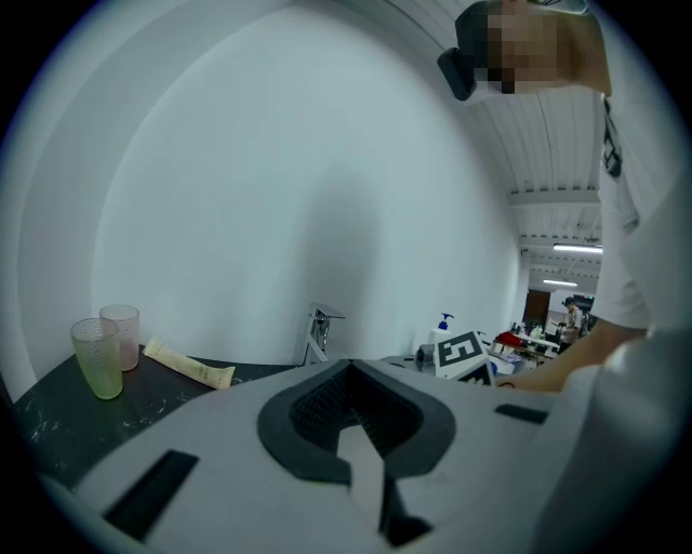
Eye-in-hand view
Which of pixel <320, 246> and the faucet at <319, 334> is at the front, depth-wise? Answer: the faucet at <319, 334>
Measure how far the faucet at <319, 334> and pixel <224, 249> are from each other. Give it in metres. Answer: 0.270 metres
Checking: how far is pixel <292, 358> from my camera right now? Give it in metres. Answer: 0.382 metres
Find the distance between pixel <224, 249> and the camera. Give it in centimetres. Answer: 29.1 centimetres
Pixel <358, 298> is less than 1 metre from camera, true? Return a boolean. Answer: true
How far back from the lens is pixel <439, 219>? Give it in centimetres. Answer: 65.2 centimetres
